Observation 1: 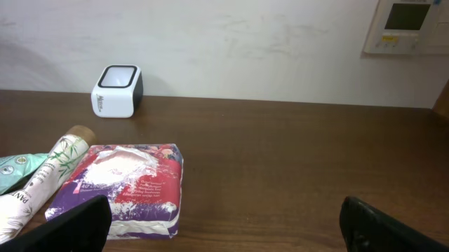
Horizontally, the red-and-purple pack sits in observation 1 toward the left.
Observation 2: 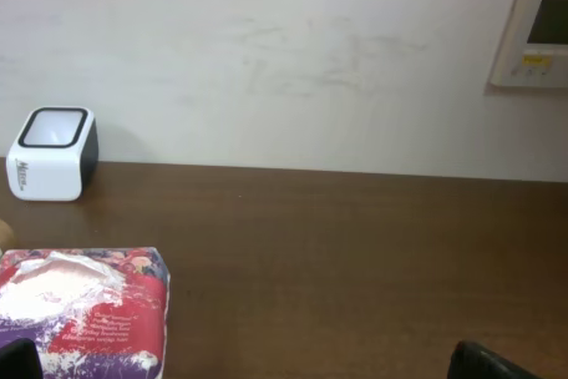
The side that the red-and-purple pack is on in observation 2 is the left.
